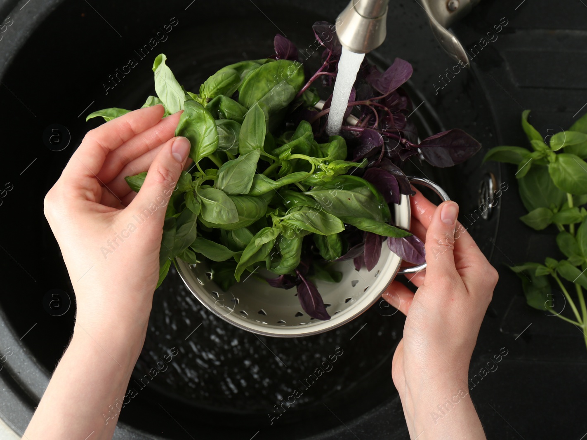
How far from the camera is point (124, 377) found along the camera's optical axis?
1.56 feet

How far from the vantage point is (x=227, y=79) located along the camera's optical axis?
0.45 metres

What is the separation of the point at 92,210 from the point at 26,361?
0.28 m

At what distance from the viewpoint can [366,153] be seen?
0.45 meters

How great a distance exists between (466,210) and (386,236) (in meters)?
0.26

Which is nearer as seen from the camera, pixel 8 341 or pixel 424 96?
pixel 8 341

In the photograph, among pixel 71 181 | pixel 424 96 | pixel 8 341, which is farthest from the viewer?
pixel 424 96

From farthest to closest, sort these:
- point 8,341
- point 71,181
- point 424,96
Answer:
point 424,96 > point 8,341 > point 71,181

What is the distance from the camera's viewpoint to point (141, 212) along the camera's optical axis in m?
0.38

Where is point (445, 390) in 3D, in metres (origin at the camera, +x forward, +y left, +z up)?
(0.48, -0.17, -0.19)

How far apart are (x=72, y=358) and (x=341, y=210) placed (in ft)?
1.03

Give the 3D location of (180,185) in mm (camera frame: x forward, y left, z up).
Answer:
(408, 105, 32)

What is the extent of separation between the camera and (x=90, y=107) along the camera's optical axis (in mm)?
689

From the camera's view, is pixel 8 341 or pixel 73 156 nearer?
pixel 73 156

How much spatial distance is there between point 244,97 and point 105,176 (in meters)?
0.18

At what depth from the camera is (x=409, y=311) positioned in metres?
0.50

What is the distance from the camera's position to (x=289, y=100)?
449mm

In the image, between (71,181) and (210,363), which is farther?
(210,363)

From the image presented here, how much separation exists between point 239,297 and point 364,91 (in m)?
0.28

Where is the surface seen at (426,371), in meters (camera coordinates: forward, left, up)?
(0.49, -0.15, -0.17)

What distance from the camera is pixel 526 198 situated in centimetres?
63

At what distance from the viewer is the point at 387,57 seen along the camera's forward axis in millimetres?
683

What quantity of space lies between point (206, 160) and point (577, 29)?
60 centimetres
